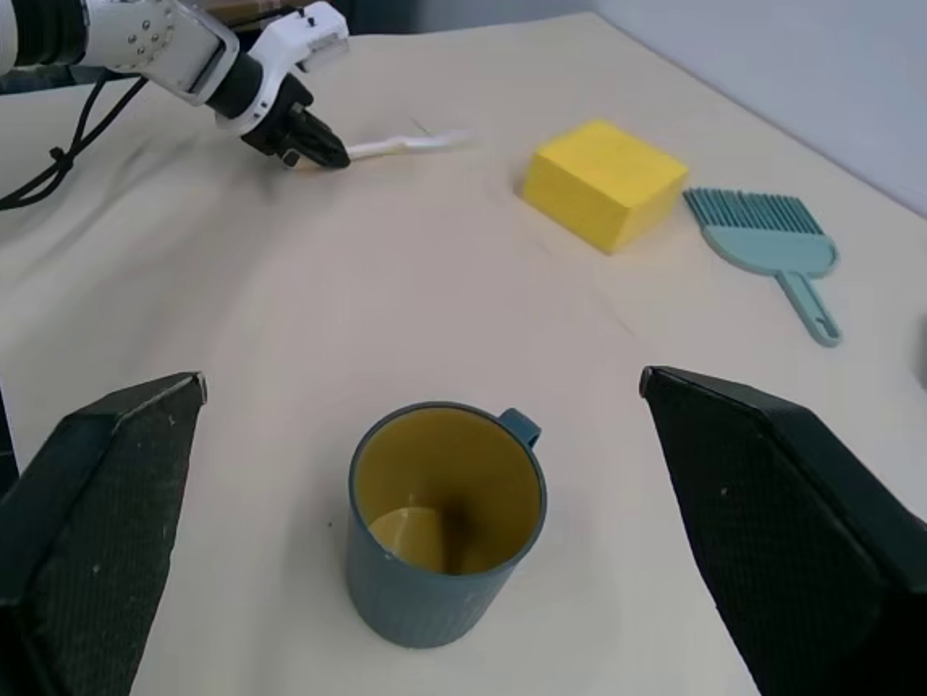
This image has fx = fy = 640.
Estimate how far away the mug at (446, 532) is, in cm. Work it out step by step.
Physical size ≈ 10.6 cm
Edges: (444, 642), (449, 403)
Size in the image = √((449 - 444)² + (642 - 403)²) = 239 px
Distance from the camera = focal length × physical size / size in the image = 640 × 10.6 / 239 = 28.4 cm
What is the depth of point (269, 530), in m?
0.318
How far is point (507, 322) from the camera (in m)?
0.440
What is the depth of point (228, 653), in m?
0.278
